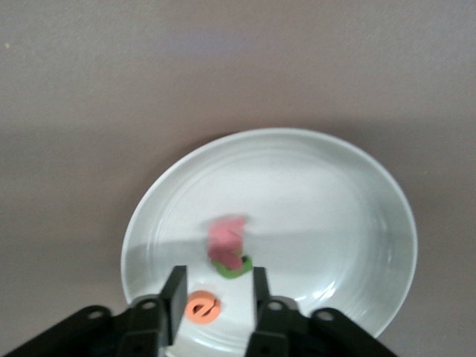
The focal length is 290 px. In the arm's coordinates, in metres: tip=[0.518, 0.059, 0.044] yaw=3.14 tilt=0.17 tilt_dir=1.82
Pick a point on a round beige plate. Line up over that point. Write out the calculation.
Round beige plate: at (335, 216)
Spot straight below the gripper: (221, 245)
Gap right in the picture ≈ 0.081 m
Gap up in the picture ≈ 0.021 m
Picture right, in the arm's axes = (cos(yaw), sin(yaw)) = (cos(3.14), sin(3.14)) = (-1.000, 0.002)
Picture up, in the arm's axes = (-sin(yaw), cos(yaw)) = (-0.002, -1.000)
Move = gap right × picture right + gap up × picture up = 0.081 × (-1.000, 0.002) + 0.021 × (-0.002, -1.000) = (-0.081, -0.021) m
New position = tip + move = (0.518, 0.059) + (-0.081, -0.021) = (0.437, 0.038) m
Distance to move = √((-0.081)² + (-0.021)²) = 0.084 m
Lined up before moving (within 0.02 m)? 0.084 ≥ 0.02, so no
